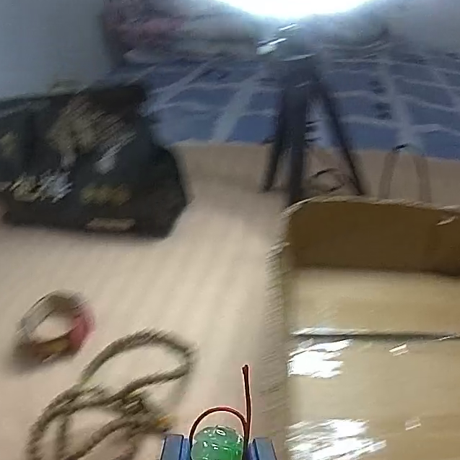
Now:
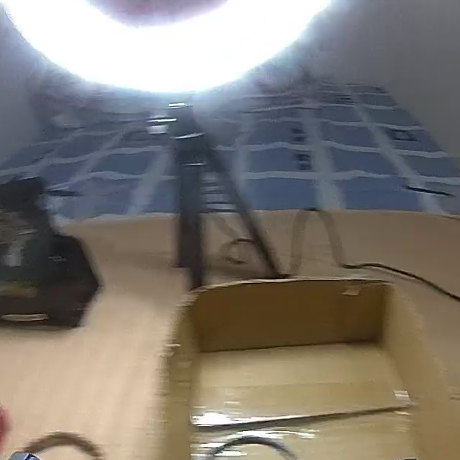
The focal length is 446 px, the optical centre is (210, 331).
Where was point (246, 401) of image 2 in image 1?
[341, 315]
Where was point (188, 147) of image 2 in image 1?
[297, 68]
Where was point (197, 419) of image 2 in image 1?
[294, 327]
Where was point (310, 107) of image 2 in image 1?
[386, 64]
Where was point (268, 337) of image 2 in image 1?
[363, 258]
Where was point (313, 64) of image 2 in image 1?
[392, 24]
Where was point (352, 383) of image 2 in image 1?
[442, 309]
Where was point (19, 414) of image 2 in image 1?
[104, 313]
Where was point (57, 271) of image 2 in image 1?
[152, 178]
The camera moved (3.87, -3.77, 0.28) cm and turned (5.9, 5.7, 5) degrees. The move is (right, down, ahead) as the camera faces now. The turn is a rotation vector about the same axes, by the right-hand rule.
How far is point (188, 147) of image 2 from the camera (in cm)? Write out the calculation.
In image 1: (297, 68)
Lens distortion: too large to triangulate
Depth ≈ 33.6 cm
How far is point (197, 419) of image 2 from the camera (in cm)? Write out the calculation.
In image 1: (294, 327)
Lens distortion: small
Without the rotation = (294, 327) rotated by (-5.9, -5.7, -5) degrees = (250, 367)
Disparity in x = 250 − 197 = 53 px
Pixels from centre = 250 − 210 = 40 px
Depth = (focal length × move right − pixels from centre × move ahead) / disparity = (446 × 3.87 − 40 × 0.28) / 53 = (1726.02 − 11.2) / 53 = 1714.82 / 53 = 32.4 cm
